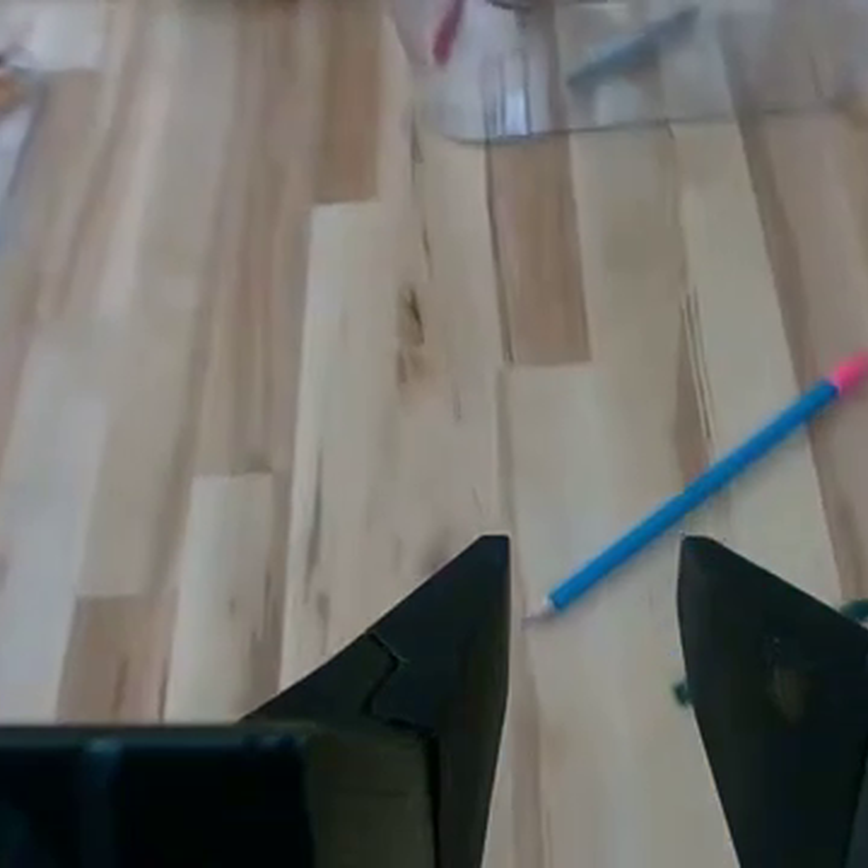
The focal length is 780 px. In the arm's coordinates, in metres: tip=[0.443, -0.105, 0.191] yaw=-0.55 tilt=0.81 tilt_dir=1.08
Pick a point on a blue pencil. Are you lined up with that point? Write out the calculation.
Blue pencil: at (854, 370)
Where the gripper would land, going straight down: (595, 731)
Offset right in the picture ≈ 0.116 m
Offset up in the picture ≈ 0.146 m
Picture right, in the arm's axes = (cos(yaw), sin(yaw)) = (cos(-0.55), sin(-0.55)) = (0.853, -0.523)
Picture up, in the arm's axes = (-sin(yaw), cos(yaw)) = (0.523, 0.853)
Move = offset right × picture right + offset up × picture up = 0.116 × (0.853, -0.523) + 0.146 × (0.523, 0.853) = (0.175, 0.064) m
New position = tip + move = (0.443, -0.105) + (0.175, 0.064) = (0.618, -0.041) m
Distance to move = √(0.175² + 0.064²) = 0.186 m
Lined up (within 0.02 m)? 0.186 ≥ 0.02, so no
